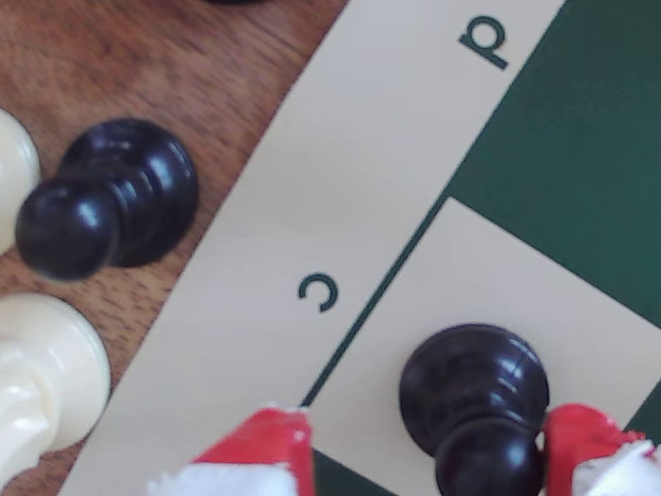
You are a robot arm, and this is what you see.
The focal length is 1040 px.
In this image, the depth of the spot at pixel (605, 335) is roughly 5 in.
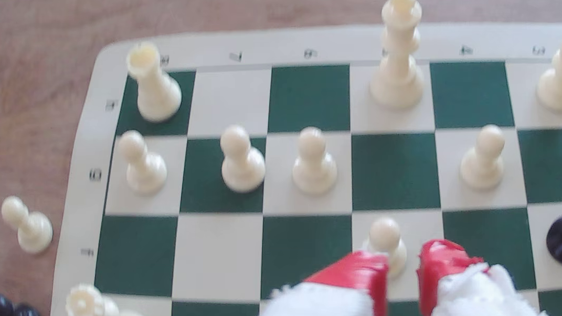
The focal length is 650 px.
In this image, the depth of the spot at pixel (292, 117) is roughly 12 in.
